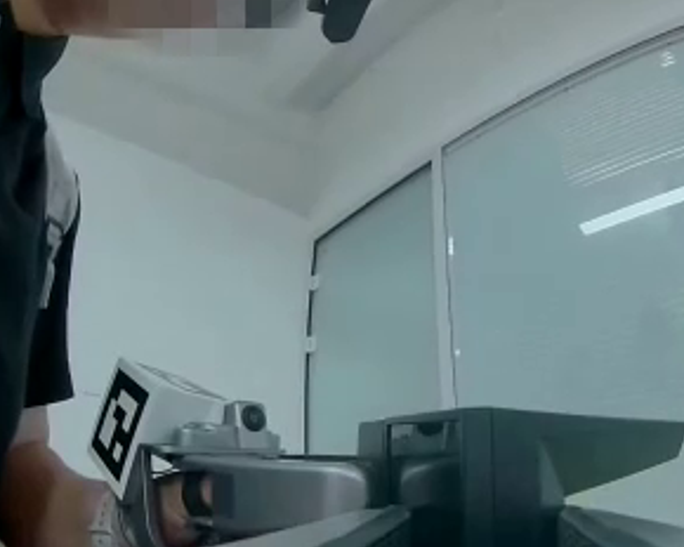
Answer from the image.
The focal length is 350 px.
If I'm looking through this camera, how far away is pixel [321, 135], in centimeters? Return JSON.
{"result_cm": 253.7}

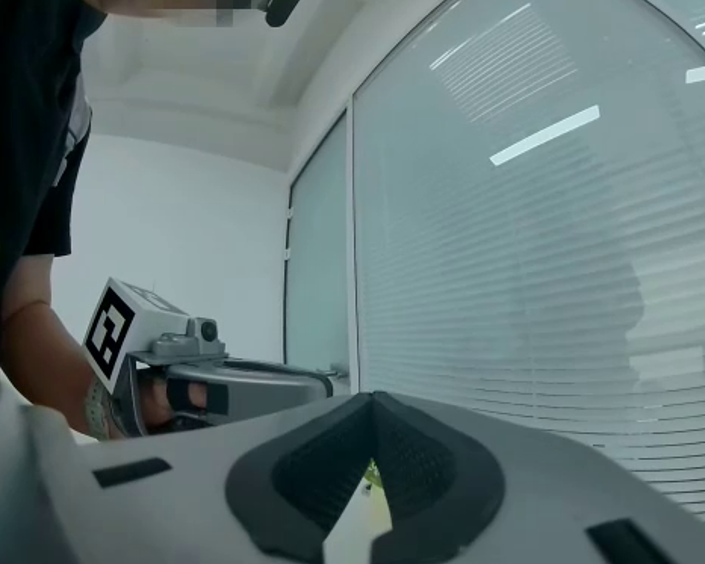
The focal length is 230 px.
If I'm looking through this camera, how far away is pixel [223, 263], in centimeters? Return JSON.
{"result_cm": 146.4}

